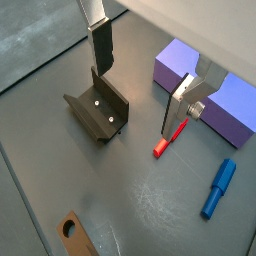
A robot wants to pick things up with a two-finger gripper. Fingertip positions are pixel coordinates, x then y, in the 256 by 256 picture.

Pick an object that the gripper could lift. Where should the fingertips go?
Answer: [[206, 178], [228, 199]]

